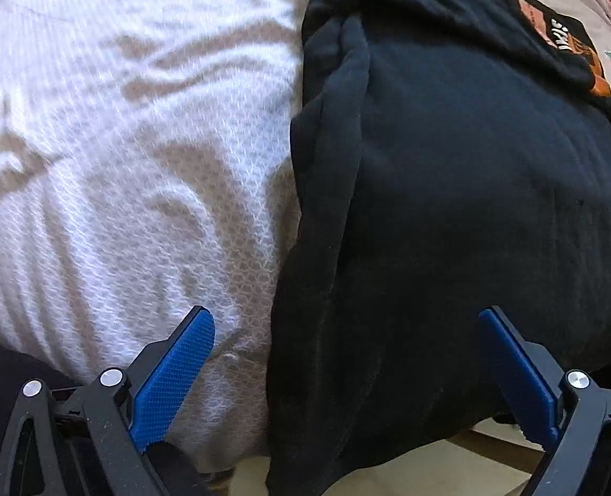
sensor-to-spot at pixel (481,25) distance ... 16 centimetres.
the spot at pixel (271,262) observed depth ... 12 centimetres.
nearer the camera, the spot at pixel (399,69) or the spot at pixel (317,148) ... The spot at pixel (317,148).
